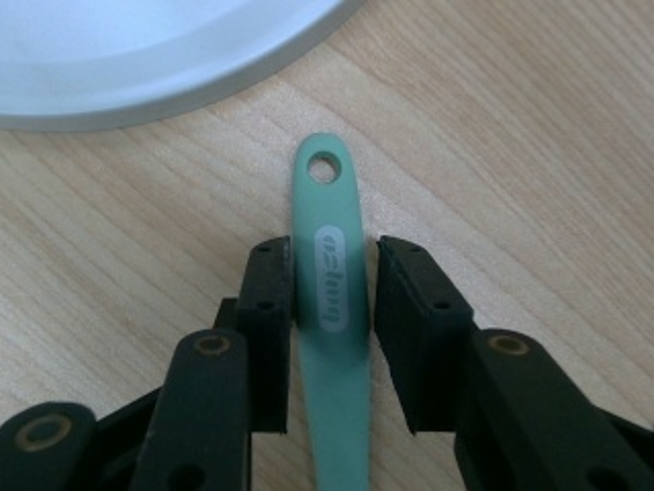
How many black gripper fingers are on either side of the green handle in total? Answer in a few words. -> Two
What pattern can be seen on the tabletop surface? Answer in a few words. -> Wood grain
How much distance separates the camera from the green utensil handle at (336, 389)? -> 10.6 centimeters.
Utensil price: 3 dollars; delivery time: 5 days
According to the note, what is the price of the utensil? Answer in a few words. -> 3 dollars
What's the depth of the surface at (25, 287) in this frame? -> 10.5 centimeters.
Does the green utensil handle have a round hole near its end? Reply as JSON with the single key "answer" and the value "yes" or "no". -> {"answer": "yes"}
